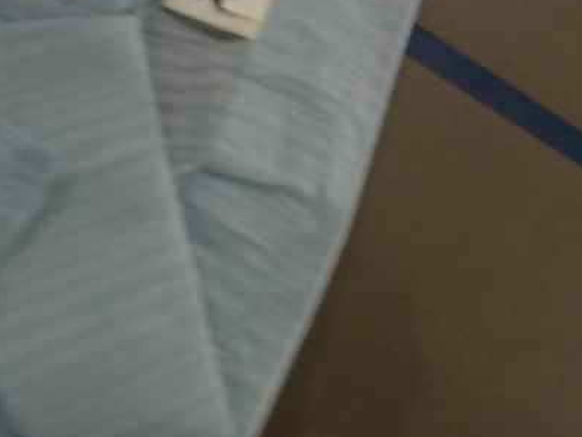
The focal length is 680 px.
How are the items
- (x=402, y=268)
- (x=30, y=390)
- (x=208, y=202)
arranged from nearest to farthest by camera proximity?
(x=30, y=390) < (x=208, y=202) < (x=402, y=268)

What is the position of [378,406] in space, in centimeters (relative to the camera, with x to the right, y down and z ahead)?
(2.2, 4.8, 18.3)

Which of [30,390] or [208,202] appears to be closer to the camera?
[30,390]

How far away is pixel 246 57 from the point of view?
0.17m

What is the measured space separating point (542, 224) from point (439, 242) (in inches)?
1.43

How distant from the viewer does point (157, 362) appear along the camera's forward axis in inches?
5.82

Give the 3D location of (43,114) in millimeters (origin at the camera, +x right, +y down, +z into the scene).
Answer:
(-55, -23, 148)

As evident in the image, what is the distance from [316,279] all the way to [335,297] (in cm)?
1.1

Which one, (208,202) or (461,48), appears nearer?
(208,202)

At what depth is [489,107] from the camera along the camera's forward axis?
0.20 m

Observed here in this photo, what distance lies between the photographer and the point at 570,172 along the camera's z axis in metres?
0.21

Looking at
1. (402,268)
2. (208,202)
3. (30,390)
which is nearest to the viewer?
(30,390)

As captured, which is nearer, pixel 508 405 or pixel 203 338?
pixel 203 338

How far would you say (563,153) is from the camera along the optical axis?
0.698 feet

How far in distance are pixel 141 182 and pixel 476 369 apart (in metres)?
0.11

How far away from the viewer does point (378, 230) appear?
18.6 centimetres

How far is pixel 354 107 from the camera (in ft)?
0.59

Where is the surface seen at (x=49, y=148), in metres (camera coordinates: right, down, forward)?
(-0.053, -0.015, 0.147)

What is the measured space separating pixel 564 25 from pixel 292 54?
0.316 feet

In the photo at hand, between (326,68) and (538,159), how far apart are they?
7.4 centimetres

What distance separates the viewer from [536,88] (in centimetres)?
21.0

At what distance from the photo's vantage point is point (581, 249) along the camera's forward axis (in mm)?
213

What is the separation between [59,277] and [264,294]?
4.8 cm
